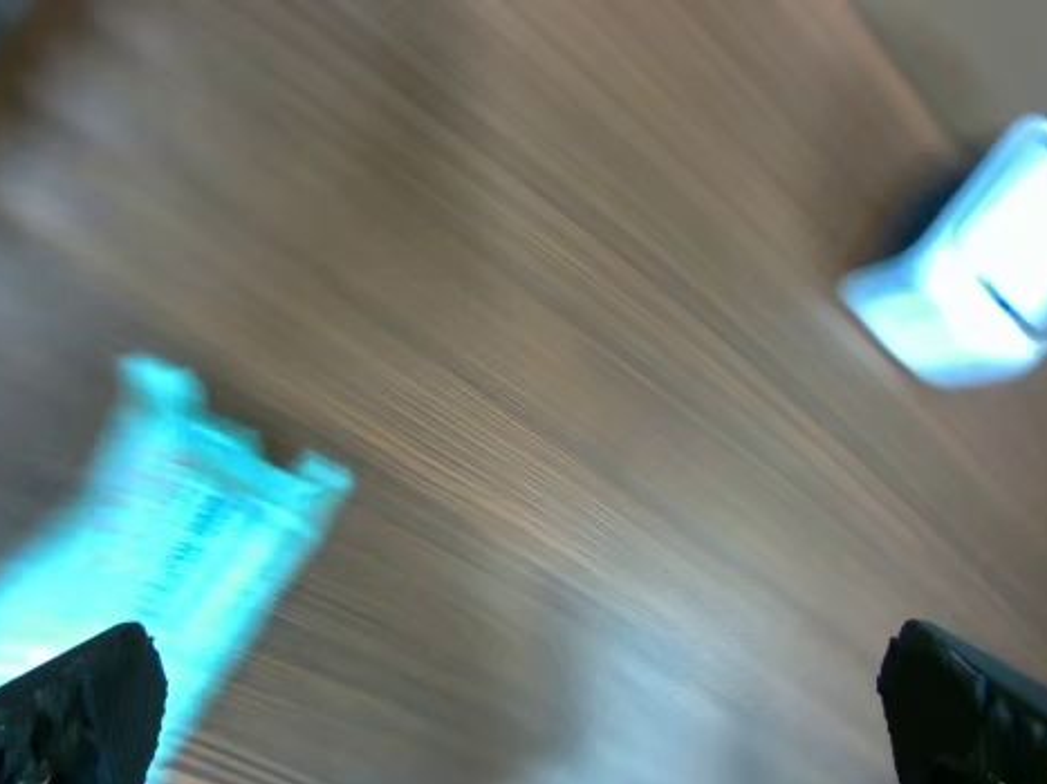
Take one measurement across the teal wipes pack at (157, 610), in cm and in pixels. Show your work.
True size ~ 8.5 cm
Edges: (39, 534), (234, 661)
Apparent size = sqrt((234 - 39)**2 + (661 - 534)**2) = 233 px
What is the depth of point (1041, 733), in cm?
6.6
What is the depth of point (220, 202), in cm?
27.2
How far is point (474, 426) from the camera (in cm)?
32.2
